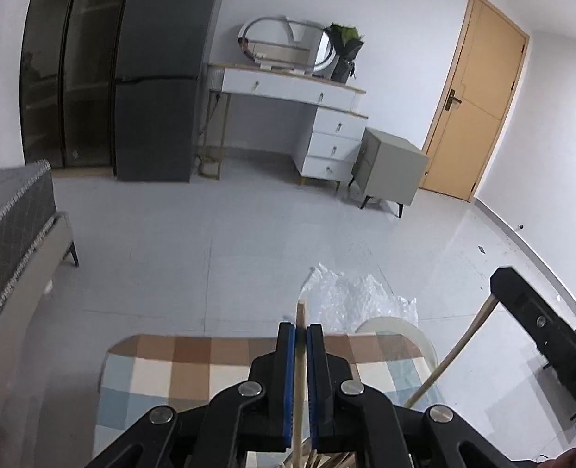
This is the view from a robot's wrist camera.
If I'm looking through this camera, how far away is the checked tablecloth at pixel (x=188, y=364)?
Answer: 15.4 in
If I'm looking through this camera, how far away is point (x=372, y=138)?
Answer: 66.5 in
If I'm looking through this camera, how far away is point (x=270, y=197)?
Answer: 66.4 in
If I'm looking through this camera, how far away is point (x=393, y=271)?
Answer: 52.0 in
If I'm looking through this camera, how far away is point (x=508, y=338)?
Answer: 41.5 in
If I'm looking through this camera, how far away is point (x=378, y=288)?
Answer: 43.5 in
